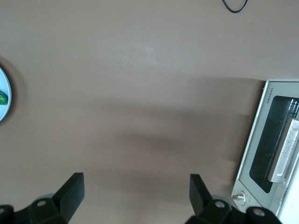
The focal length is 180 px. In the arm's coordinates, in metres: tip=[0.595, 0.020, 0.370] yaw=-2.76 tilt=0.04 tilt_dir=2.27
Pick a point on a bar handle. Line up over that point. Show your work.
Bar handle: pixel (286, 149)
Spot straight below the gripper: (147, 109)
Error right in the picture ≈ 0.271 m
Error up in the picture ≈ -0.056 m
Picture right, in the arm's axes = (cos(yaw), sin(yaw)) = (cos(-2.76), sin(-2.76)) = (-0.928, -0.372)
Picture up, in the arm's axes = (-sin(yaw), cos(yaw)) = (0.372, -0.928)
Move = error right · picture right + error up · picture up = 0.271 · (-0.928, -0.372) + (-0.056) · (0.372, -0.928) = (-0.272, -0.049) m
New position = tip + move = (0.595, 0.020) + (-0.272, -0.049) = (0.323, -0.029) m
Length of the move = √((-0.272)² + (-0.049)²) = 0.276 m
Already lined up (within 0.02 m)? 0.276 ≥ 0.02, so no
